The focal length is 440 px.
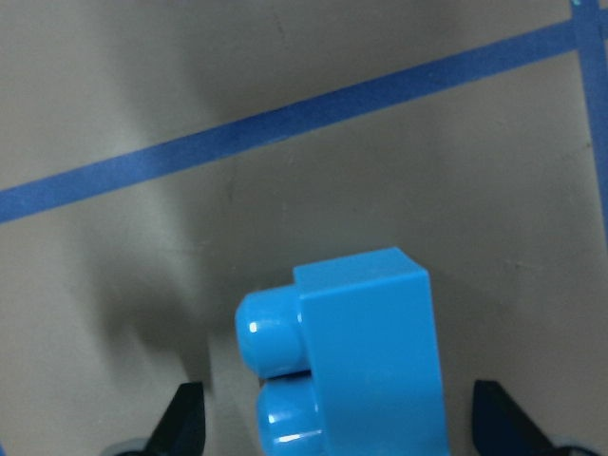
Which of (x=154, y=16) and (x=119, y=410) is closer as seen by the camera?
(x=154, y=16)

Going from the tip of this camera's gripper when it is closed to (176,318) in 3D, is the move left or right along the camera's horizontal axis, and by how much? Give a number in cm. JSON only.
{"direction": "left", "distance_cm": 5.8}

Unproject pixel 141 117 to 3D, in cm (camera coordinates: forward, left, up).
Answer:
(14.1, 5.3, 3.6)

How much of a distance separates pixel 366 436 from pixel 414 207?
0.076 metres

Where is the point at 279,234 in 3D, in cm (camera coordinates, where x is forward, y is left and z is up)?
(15.2, 0.9, -0.1)

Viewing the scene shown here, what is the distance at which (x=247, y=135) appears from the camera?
145mm

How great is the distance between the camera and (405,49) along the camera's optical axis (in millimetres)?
144

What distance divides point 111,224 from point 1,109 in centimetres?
4.8

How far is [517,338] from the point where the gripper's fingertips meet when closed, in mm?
70

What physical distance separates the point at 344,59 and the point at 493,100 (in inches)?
2.08

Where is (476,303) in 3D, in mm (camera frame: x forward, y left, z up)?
(164, -63, -27)

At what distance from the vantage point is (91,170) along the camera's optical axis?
0.467 ft

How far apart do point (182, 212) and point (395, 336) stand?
7.9 cm

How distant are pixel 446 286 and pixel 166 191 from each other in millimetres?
104

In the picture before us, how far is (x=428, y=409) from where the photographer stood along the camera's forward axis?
13.4 cm

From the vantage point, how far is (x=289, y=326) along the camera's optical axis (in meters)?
0.132

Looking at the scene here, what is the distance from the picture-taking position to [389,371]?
0.131 m

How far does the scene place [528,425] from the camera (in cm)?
11.6

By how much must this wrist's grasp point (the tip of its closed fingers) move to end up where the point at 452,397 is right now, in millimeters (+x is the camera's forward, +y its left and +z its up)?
(10, -44, -8)

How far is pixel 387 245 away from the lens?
0.157m

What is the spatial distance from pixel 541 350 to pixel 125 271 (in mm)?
157

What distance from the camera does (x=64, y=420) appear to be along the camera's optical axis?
0.158 meters
